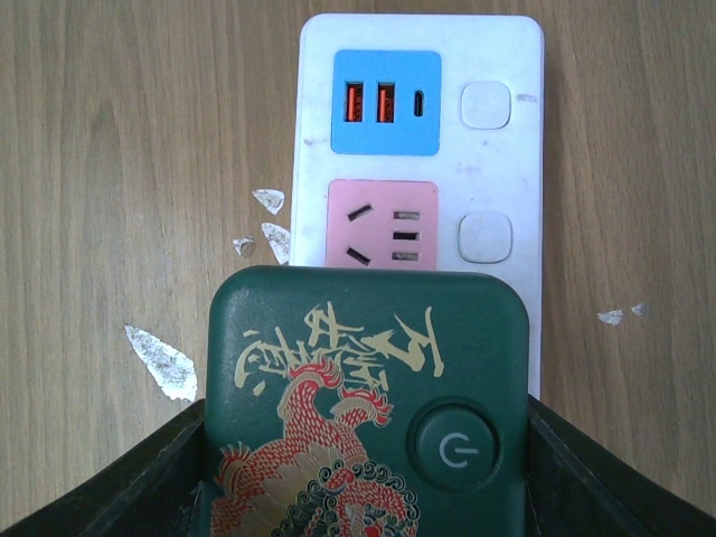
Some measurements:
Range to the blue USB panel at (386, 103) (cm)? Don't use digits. fourteen centimetres
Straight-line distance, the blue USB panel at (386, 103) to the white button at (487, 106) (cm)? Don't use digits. three centimetres
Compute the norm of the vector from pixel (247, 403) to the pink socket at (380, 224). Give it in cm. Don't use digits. seven centimetres
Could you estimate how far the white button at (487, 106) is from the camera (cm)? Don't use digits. fourteen centimetres
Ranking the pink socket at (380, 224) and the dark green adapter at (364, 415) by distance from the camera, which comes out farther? the pink socket
